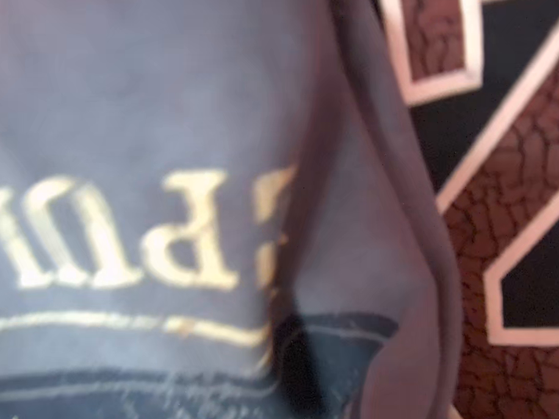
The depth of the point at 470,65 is 9 centimeters.
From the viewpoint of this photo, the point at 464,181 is 9 centimeters away.
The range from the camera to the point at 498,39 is 9 centimeters.
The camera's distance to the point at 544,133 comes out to 8 centimeters.
